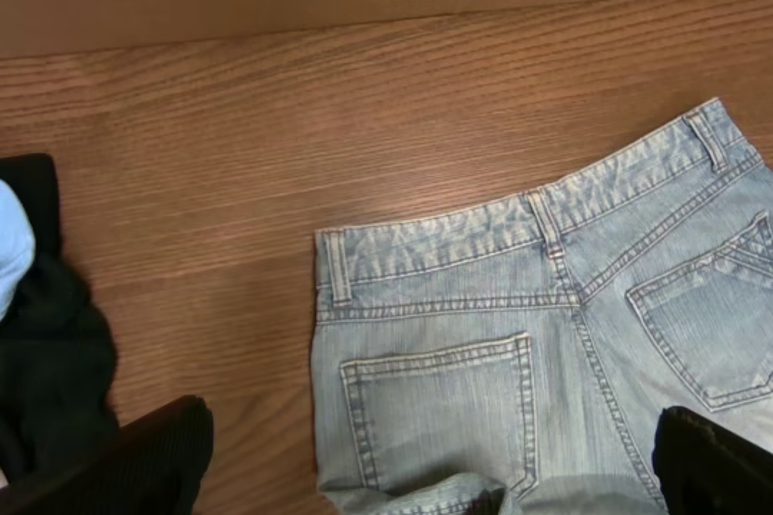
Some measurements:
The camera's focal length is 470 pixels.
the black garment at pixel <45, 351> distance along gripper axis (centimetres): 15.4
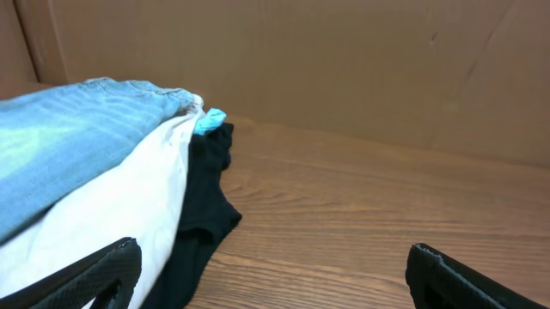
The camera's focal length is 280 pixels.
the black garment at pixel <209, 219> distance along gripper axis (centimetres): 17.2
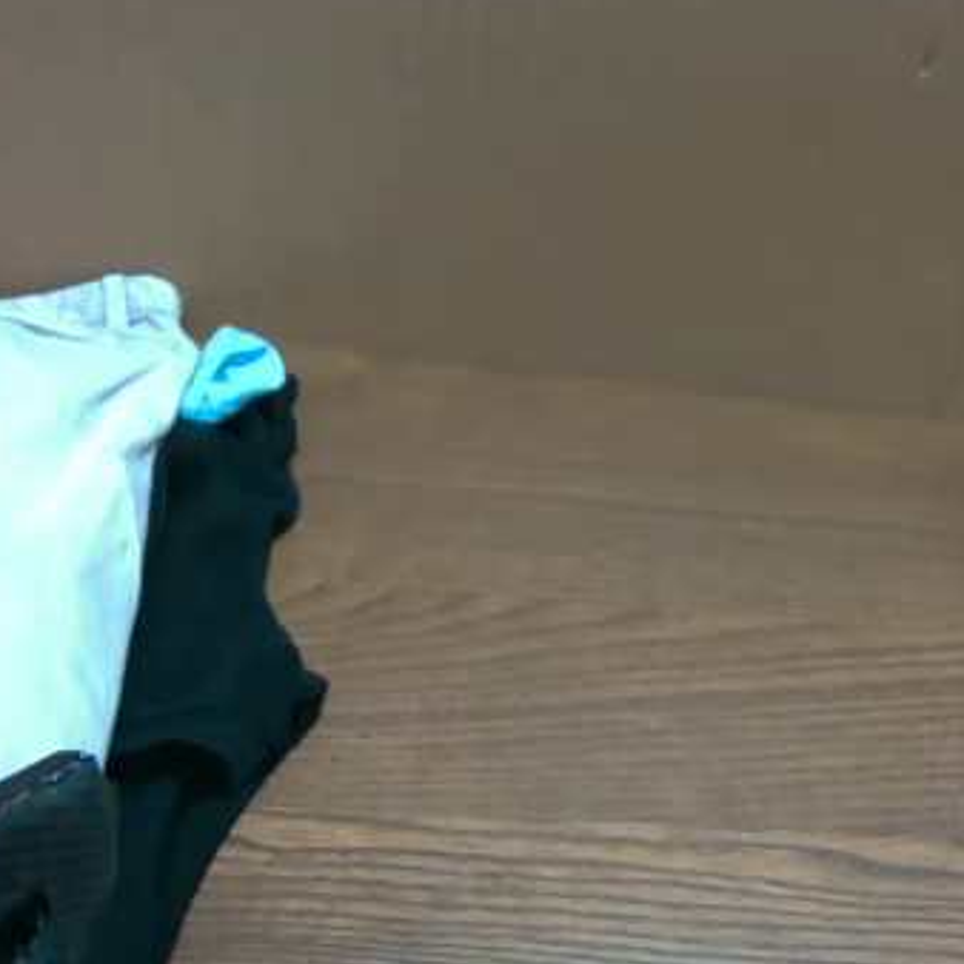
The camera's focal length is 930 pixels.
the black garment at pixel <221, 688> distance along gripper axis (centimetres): 17.0
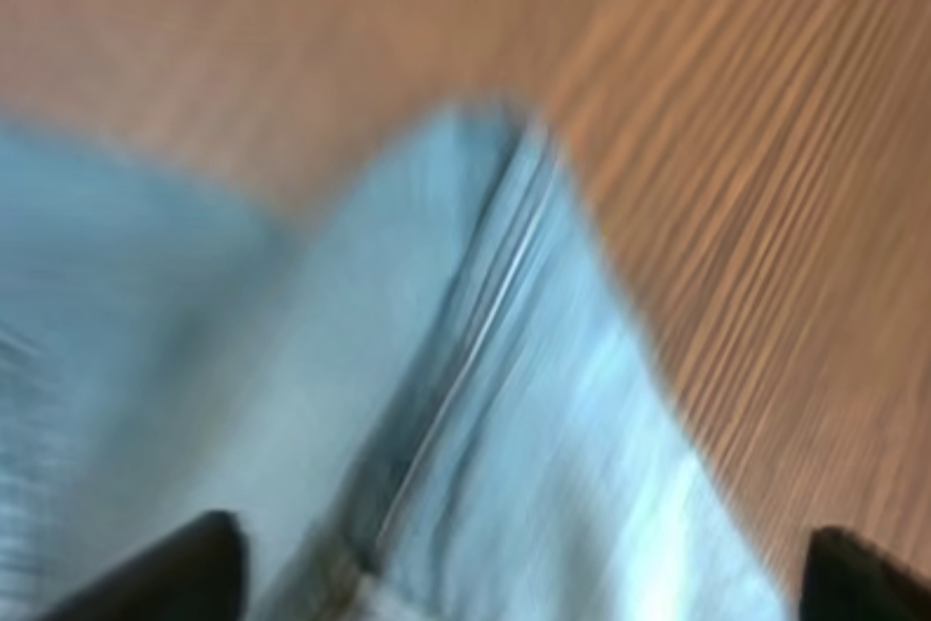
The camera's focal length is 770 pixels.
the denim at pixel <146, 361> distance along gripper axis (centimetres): 9.7
